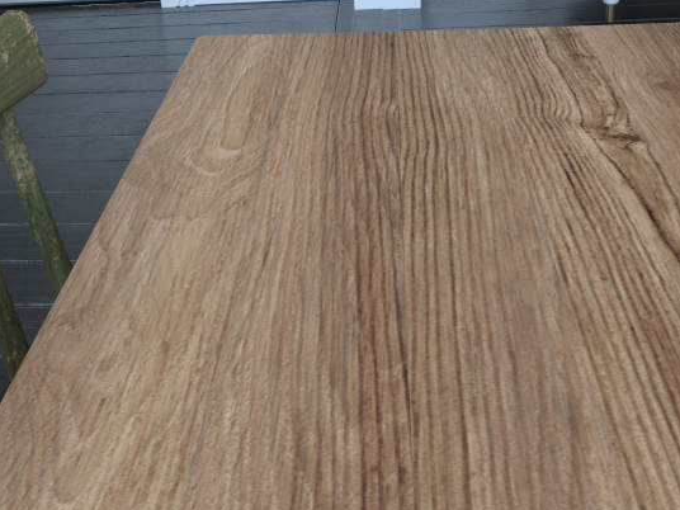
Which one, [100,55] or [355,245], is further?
[100,55]

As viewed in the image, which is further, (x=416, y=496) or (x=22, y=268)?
(x=22, y=268)

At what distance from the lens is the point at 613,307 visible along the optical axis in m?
0.57

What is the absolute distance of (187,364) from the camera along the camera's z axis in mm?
531

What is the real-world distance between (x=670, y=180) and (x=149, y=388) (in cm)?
36

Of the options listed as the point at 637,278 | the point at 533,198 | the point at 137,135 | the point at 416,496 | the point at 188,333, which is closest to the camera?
the point at 416,496

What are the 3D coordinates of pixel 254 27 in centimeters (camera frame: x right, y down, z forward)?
(-28, -76, 367)

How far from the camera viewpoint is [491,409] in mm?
499

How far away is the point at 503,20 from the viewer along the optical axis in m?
3.58

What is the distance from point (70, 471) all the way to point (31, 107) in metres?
2.74

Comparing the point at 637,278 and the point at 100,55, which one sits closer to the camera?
the point at 637,278

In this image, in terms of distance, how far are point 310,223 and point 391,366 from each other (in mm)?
156

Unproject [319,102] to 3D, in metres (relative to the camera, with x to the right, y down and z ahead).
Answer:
(-0.02, -0.12, 0.85)

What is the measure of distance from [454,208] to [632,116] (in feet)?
0.66

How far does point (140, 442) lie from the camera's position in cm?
48

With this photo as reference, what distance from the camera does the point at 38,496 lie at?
0.45 meters

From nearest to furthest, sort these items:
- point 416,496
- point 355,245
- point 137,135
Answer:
1. point 416,496
2. point 355,245
3. point 137,135

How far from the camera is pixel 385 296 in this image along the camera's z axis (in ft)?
1.92

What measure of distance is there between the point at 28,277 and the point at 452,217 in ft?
5.32

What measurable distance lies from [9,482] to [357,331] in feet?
0.60

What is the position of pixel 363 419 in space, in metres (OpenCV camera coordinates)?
(0.01, 0.07, 0.49)

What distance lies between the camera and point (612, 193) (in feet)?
2.27

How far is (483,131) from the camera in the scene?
0.79 meters
